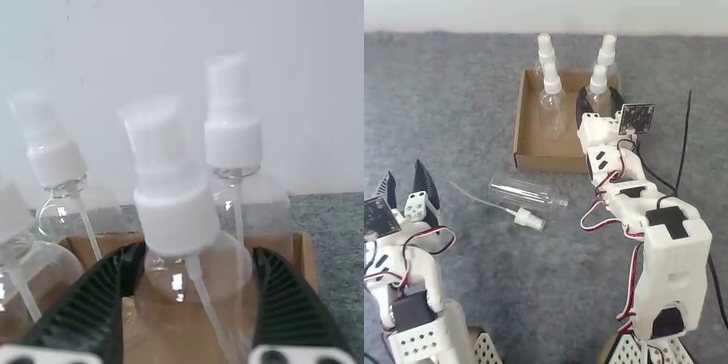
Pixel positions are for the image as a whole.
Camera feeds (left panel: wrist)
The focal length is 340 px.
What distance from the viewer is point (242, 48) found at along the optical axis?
0.279 metres

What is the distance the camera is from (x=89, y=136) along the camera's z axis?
352 millimetres

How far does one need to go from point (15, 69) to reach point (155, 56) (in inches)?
5.46

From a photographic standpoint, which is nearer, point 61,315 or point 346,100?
point 61,315

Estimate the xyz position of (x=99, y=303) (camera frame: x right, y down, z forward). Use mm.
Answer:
(-22, 32, 92)

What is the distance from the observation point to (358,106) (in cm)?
28.5

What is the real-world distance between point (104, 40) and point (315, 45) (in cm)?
17.4

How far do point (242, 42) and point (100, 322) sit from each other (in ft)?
0.820

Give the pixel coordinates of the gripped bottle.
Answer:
[192,291]

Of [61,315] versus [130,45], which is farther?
[130,45]

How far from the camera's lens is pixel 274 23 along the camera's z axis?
26.4 centimetres

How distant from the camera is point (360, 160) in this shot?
31.0 cm

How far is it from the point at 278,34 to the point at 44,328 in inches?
10.29

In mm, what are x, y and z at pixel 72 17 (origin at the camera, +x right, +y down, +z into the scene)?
(-92, -138, 289)

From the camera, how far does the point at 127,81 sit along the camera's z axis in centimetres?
31.3

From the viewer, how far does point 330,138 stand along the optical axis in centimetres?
30.4

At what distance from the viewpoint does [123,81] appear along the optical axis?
31.4 centimetres
